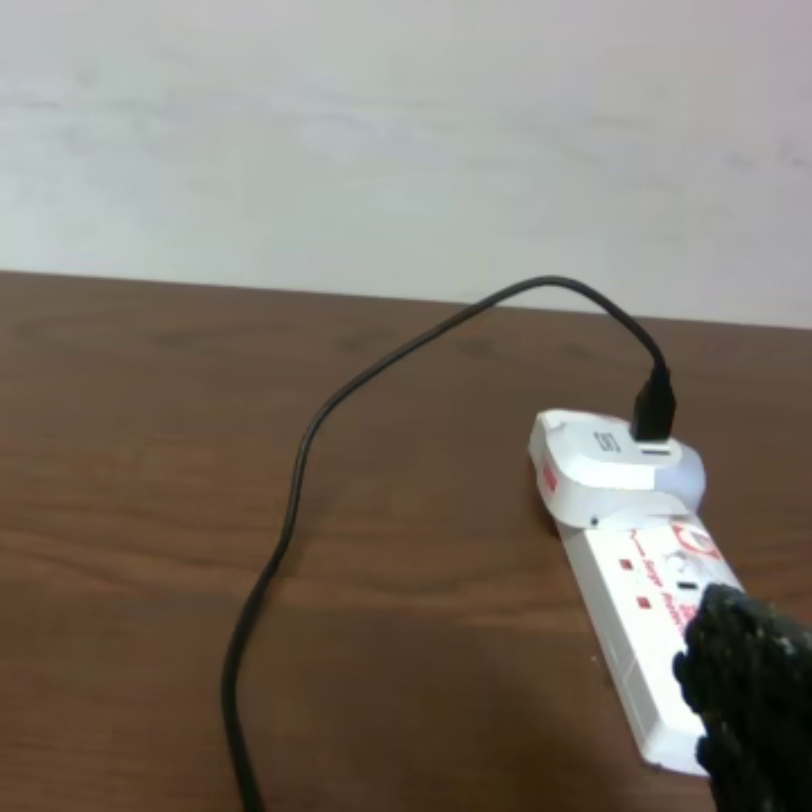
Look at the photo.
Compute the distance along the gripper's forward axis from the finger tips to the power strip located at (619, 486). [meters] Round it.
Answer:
Approximately 0.20 meters.
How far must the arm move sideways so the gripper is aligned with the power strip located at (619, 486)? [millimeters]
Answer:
138 millimeters to the right.
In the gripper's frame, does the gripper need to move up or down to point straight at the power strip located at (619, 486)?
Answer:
Down.
